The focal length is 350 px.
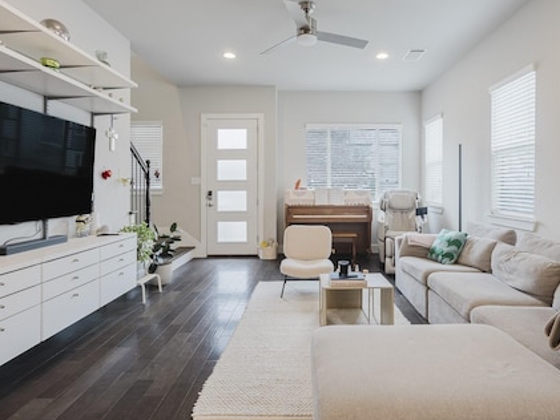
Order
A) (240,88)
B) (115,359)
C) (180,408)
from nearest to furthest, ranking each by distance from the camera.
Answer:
(180,408)
(115,359)
(240,88)

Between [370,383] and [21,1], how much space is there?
3308 millimetres

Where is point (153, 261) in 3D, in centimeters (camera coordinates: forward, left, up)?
(422, 144, -57)

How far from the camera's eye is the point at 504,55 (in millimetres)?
3207

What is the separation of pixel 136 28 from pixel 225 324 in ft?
10.2

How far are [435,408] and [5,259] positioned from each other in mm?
2466

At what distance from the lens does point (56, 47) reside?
8.23 ft

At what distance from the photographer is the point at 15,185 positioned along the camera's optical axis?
253 centimetres

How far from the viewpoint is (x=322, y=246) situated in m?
3.95

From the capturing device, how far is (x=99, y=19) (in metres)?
3.41

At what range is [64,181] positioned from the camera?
2.98 meters

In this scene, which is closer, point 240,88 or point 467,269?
point 467,269

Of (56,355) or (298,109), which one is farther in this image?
(298,109)

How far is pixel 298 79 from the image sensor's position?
5.28m

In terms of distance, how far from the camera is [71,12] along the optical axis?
3.03 meters

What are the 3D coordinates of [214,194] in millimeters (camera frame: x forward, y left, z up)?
(5875, 1052, 283)

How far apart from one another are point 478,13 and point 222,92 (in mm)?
3911

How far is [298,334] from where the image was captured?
9.29 ft

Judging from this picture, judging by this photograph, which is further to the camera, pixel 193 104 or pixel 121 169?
pixel 193 104

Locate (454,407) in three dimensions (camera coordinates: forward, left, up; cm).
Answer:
(113, -57, -64)

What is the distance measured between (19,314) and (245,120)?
421 centimetres

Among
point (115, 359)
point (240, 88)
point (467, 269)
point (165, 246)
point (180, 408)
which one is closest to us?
point (180, 408)

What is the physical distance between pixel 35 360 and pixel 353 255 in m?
4.08
